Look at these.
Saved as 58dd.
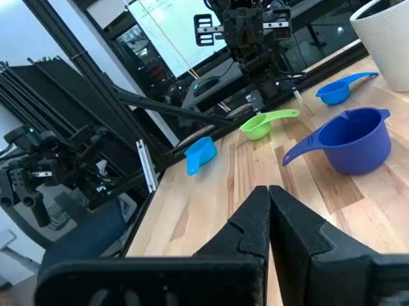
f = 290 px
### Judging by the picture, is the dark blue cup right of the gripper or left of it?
Right.

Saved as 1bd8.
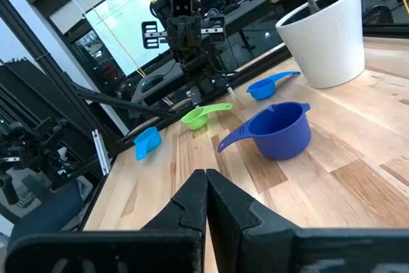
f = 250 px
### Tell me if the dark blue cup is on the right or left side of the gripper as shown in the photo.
Right.

